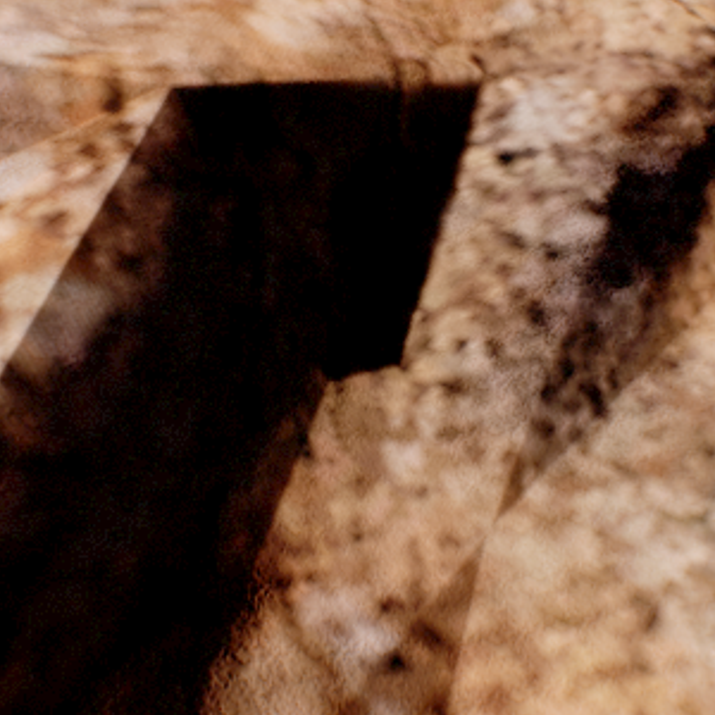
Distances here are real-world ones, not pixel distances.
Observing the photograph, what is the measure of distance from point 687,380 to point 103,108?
3516 millimetres

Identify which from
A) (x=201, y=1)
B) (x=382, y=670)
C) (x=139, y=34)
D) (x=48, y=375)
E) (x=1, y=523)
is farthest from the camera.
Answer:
(x=201, y=1)

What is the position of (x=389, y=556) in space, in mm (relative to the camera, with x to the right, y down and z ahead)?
(155, 898, 3718)

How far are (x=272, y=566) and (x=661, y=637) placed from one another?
1905mm

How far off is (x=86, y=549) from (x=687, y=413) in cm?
324

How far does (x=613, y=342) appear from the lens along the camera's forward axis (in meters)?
4.40

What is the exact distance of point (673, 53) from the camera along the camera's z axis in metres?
5.13

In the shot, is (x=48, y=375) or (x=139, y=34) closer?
(x=48, y=375)

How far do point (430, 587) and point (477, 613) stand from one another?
11.0 inches

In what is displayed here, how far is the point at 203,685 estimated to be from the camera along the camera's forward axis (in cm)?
307

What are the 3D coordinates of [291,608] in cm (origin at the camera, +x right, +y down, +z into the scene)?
(-27, 102, 338)

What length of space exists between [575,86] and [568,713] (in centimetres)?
371

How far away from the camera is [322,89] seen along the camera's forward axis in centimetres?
425

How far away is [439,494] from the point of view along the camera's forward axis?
4055 mm

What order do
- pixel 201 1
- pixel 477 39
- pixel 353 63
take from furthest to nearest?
pixel 477 39 → pixel 353 63 → pixel 201 1

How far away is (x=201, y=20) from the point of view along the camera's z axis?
13.3 ft

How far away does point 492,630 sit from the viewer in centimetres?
375

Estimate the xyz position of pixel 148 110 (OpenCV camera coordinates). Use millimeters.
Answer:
(-999, -1196, 3547)

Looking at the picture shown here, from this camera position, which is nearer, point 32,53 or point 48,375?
point 48,375

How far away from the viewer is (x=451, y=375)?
4385 millimetres

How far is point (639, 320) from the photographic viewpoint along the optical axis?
14.7 feet

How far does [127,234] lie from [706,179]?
3653mm
